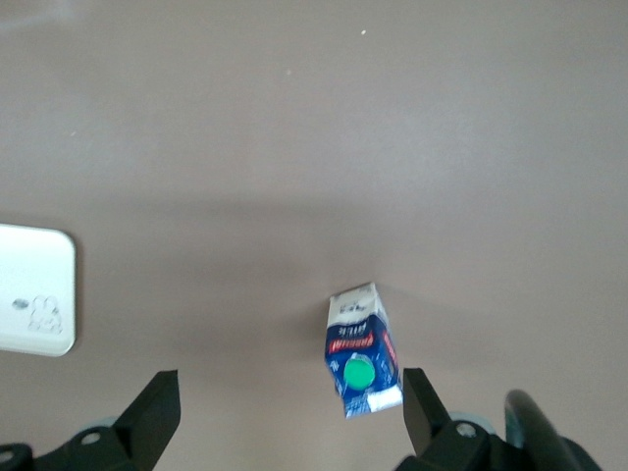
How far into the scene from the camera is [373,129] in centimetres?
56.9

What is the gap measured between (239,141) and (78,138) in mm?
267

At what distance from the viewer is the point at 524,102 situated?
545 mm

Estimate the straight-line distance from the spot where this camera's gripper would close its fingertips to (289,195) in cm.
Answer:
44.9

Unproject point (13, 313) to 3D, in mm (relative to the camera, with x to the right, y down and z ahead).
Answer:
(-527, 133, 654)

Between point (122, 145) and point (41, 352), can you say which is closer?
point (122, 145)

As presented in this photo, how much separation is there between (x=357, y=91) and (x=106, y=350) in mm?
606

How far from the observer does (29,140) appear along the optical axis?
613 millimetres

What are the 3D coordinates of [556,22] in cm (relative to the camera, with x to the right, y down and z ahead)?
(33.6, -30.1, 52.6)

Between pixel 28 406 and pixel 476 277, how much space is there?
82.3 centimetres

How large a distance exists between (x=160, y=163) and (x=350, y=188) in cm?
30.5

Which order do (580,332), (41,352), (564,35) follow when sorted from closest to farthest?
(564,35) → (580,332) → (41,352)

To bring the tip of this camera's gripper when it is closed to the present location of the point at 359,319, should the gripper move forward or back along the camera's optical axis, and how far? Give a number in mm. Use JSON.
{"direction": "forward", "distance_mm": 327}

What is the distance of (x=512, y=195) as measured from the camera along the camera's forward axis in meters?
0.57

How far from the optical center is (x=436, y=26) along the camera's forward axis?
54.0 centimetres

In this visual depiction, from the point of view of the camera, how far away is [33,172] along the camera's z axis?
620mm

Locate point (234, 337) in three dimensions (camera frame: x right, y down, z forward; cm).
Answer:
(-13.9, 16.8, 63.8)

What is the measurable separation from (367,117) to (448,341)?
37.7 centimetres

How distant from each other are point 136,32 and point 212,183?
25.3cm

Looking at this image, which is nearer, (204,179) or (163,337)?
(204,179)

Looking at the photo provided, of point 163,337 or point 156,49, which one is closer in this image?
point 156,49

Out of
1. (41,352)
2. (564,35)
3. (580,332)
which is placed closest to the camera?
(564,35)

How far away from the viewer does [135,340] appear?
653 millimetres

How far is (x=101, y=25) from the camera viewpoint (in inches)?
22.72

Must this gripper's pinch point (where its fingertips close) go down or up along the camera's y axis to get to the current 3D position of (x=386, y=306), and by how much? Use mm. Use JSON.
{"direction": "down", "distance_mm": 52}

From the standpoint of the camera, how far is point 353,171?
0.58m

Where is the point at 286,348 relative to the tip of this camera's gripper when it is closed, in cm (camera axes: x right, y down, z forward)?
(-4.0, 12.7, 47.1)
